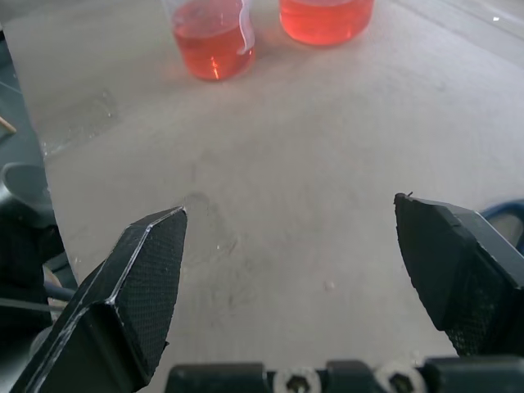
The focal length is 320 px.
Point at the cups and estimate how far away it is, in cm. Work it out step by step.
Position in the image: (214, 37)
Opposite edges: (176, 40), (253, 40)
Apparent size = 253 - 176 = 77 px
Actual size: about 6.2 cm
Distance from the camera = focal length * actual size / apparent size = 320 * 6.2 / 77 = 25.8 cm
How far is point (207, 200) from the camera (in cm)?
21.1
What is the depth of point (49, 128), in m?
0.27
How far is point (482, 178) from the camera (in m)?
0.20
